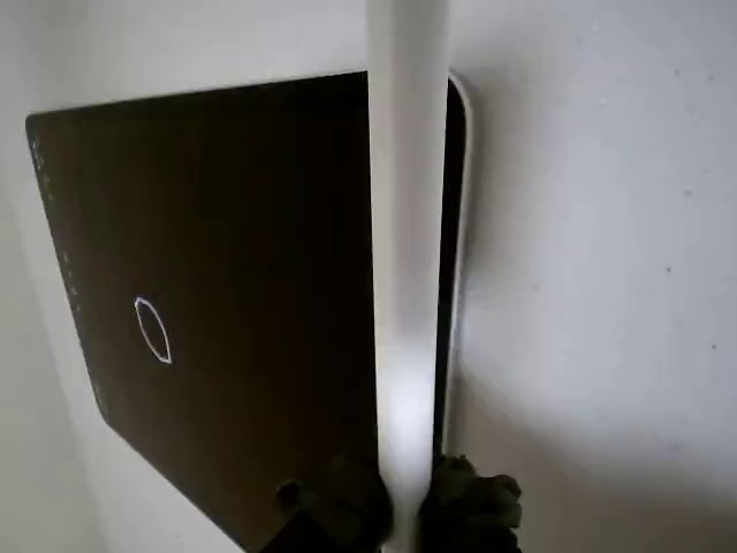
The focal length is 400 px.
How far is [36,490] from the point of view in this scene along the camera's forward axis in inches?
15.80

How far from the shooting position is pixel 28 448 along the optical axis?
389 mm

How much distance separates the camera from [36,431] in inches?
15.34

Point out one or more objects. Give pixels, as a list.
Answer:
- ipad (232,255)

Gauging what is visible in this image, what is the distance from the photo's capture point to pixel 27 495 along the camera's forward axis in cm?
39.7
